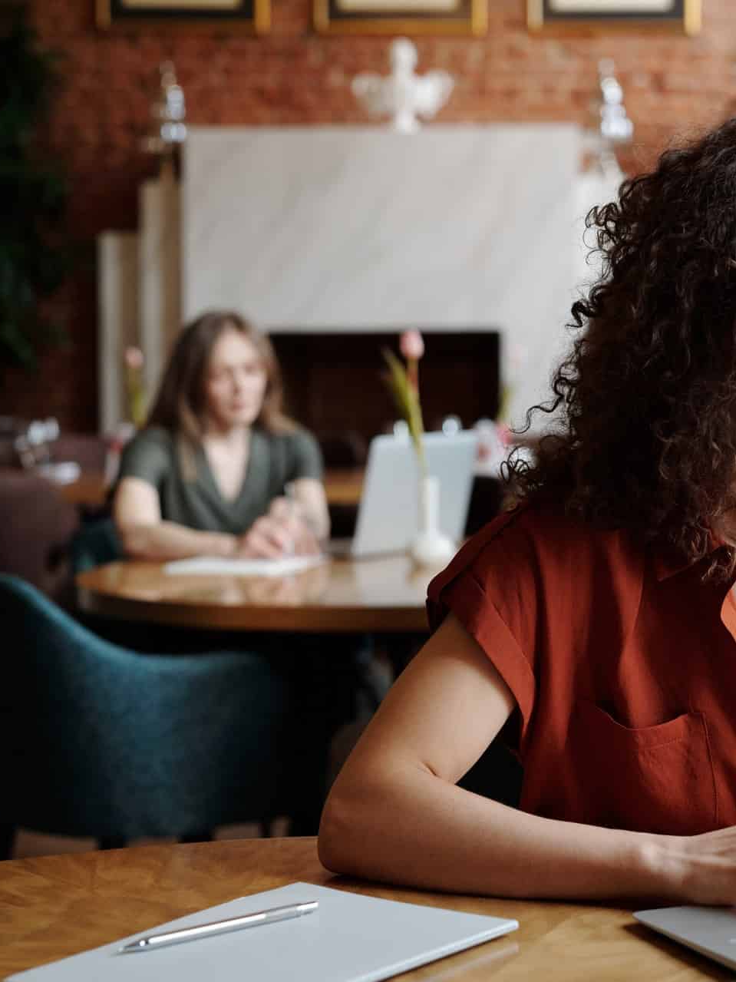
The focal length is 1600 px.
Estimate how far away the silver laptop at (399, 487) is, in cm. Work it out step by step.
Opposite edges: (361, 492), (471, 492)
Actual size across the view ≈ 24.3 cm
Apparent size = 471 − 361 = 110 px
Distance from the camera = focal length × actual size / apparent size = 1600 × 24.3 / 110 = 353.5 cm
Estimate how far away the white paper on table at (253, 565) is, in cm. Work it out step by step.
Opposite edges: (163, 568), (318, 565)
Actual size across the view ≈ 32.7 cm
Apparent size = √((318 − 163)² + (568 − 565)²) = 155 px
Distance from the camera = focal length × actual size / apparent size = 1600 × 32.7 / 155 = 337.5 cm
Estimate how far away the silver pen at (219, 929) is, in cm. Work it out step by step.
Opposite edges: (121, 948), (319, 905)
Actual size across the view ≈ 12.8 cm
Apparent size = √((319 − 121)² + (948 − 905)²) = 203 px
Distance from the camera = focal length × actual size / apparent size = 1600 × 12.8 / 203 = 100.9 cm
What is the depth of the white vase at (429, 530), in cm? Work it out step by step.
Opposite edges: (435, 477), (422, 569)
Actual size across the view ≈ 19.9 cm
Apparent size = √((435 − 422)² + (569 − 477)²) = 93 px
Distance from the camera = focal length × actual size / apparent size = 1600 × 19.9 / 93 = 342.4 cm
